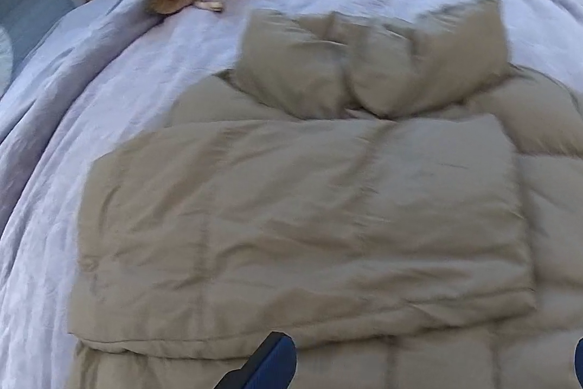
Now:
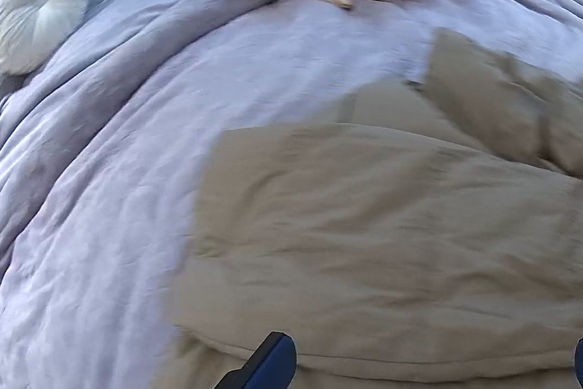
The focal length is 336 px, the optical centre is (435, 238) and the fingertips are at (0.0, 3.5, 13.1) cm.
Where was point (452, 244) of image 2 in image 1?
[221, 220]
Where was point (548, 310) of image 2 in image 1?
[317, 274]
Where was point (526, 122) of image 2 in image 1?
[326, 76]
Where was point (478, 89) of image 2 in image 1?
[270, 58]
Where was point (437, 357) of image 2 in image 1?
[217, 332]
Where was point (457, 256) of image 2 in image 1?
[224, 230]
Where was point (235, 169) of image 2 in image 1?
[96, 193]
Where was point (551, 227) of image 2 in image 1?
[330, 180]
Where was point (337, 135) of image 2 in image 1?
[149, 143]
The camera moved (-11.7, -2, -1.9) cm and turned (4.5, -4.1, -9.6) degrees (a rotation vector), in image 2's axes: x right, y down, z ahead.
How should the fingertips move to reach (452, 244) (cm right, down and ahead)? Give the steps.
Match in image 1: (221, 220)
Lens distortion: too large to triangulate
Depth ≈ 19.1 cm
Right of the camera = (x - centre x) × depth / focal length = (452 - 435) × 19.1 / 336 = 1.0 cm
Down from the camera = (y - centre y) × depth / focal length = (244 - 238) × 19.1 / 336 = 0.3 cm
From the fingertips = (right, down, depth) - fingertips = (1.0, 0.3, 19.1) - (0.0, 3.5, 13.1) = (1.0, -3.2, 6.0) cm
Between the fingers? no
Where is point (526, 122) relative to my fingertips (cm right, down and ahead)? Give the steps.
Match in image 1: (326, 76)
Lens distortion: too large to triangulate
Depth ≈ 24.5 cm
Right of the camera ≈ 7.1 cm
Down from the camera ≈ -9.1 cm
From the fingertips = (right, down, depth) - fingertips = (7.1, -9.1, 24.5) - (0.0, 3.5, 13.1) = (7.1, -12.6, 11.4) cm
Between the fingers? no
